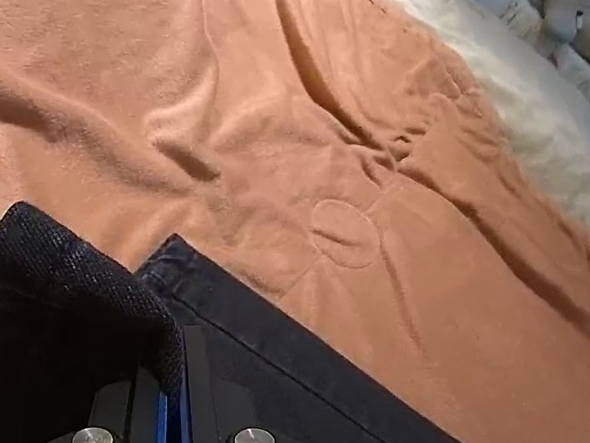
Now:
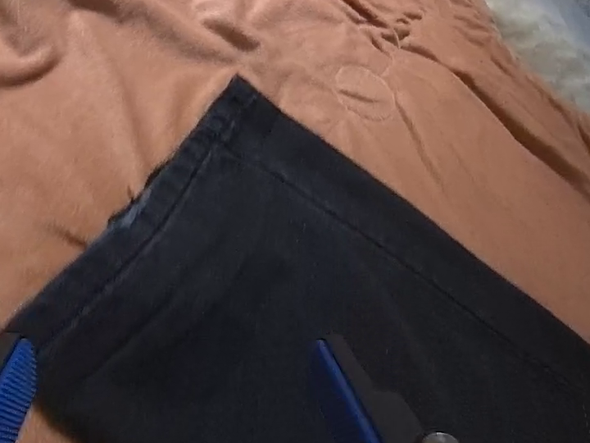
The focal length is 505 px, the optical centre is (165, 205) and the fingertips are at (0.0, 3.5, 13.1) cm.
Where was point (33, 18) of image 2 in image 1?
out of view
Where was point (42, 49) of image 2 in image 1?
out of view
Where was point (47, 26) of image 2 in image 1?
out of view
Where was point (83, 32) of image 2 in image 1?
[5, 151]
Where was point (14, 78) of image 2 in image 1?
out of view
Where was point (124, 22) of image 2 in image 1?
[55, 140]
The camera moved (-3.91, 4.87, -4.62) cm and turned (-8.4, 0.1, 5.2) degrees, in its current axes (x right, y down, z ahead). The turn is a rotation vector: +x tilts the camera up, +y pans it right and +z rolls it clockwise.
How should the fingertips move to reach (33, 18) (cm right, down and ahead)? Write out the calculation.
Match in image 1: out of view, so can't triangulate
Depth by eye ≈ 27.8 cm
Right of the camera ≈ -7.9 cm
Down from the camera ≈ -11.1 cm
Offset = (right, down, depth) − fingertips = (-7.9, -11.1, 27.8) − (0.0, 3.5, 13.1) = (-7.9, -14.6, 14.7) cm
Is that point where the fingertips would close? no
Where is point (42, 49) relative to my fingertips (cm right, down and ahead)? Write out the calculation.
Match in image 1: out of view, so can't triangulate
Depth by eye ≈ 28.1 cm
Right of the camera ≈ -7.3 cm
Down from the camera ≈ -9.2 cm
Offset = (right, down, depth) − fingertips = (-7.3, -9.2, 28.1) − (0.0, 3.5, 13.1) = (-7.3, -12.7, 15.0) cm
Is that point where the fingertips would close? no
